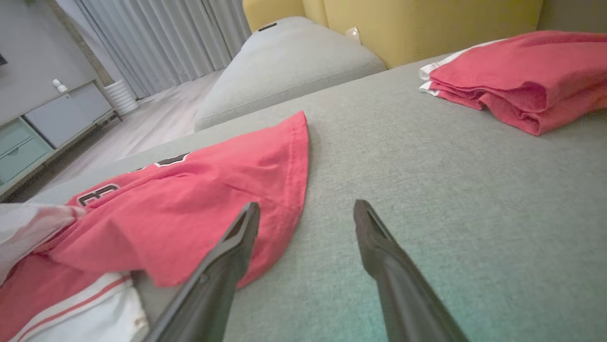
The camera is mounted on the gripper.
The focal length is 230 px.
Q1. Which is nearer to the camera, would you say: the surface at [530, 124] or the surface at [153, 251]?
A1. surface at [153, 251]

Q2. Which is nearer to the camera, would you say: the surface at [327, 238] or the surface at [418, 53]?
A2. surface at [327, 238]

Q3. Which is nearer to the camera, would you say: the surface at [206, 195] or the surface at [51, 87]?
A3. surface at [206, 195]

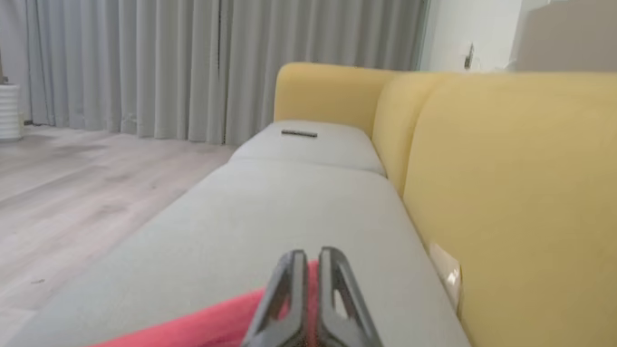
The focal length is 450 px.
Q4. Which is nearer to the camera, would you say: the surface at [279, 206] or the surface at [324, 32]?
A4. surface at [279, 206]

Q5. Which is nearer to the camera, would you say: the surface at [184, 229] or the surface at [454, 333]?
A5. surface at [454, 333]

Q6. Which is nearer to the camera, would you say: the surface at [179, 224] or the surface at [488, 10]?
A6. surface at [179, 224]

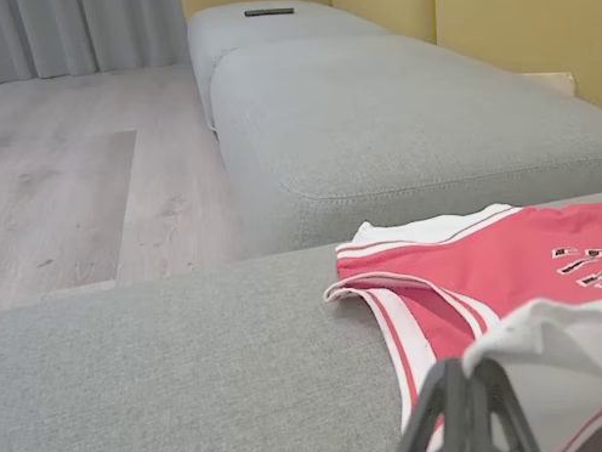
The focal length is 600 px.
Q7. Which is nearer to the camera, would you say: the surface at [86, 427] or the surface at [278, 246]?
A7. surface at [86, 427]

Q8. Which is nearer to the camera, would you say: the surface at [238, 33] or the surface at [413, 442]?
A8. surface at [413, 442]

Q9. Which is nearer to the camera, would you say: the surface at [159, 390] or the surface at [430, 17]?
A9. surface at [159, 390]

